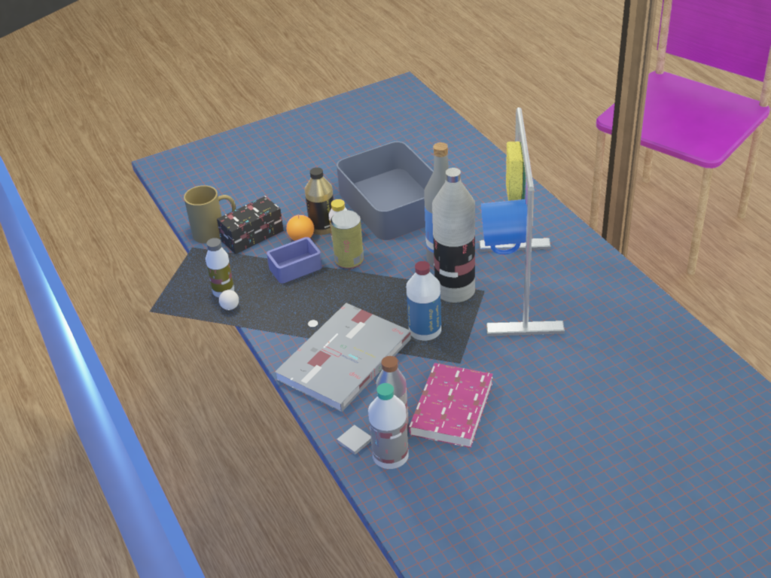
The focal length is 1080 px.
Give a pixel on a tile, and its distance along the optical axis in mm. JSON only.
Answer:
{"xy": [354, 439], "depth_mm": 2039}

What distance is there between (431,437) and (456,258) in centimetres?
40.7

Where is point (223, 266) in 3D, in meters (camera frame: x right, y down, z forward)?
(-0.351, -0.048, 2.331)

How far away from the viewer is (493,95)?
4.560 m

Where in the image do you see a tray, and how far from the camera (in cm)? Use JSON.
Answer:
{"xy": [294, 260], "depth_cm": 246.3}

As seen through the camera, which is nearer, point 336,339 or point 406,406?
point 406,406

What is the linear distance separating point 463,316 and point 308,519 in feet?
3.118

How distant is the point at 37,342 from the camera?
11.649ft

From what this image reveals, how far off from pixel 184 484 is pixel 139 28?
112.93 inches

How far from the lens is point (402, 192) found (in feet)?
8.658

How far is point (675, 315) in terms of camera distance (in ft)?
7.415

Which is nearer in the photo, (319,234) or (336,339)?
(336,339)

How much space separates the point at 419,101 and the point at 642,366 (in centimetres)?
112.6

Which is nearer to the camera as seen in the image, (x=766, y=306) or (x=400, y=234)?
(x=400, y=234)

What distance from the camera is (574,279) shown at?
2.364m

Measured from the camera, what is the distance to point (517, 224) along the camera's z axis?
2109mm

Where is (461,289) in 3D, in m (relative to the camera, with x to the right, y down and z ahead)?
(0.164, 0.001, 2.306)

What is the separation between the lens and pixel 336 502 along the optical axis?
117.71 inches

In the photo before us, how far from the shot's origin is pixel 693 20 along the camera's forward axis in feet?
11.626
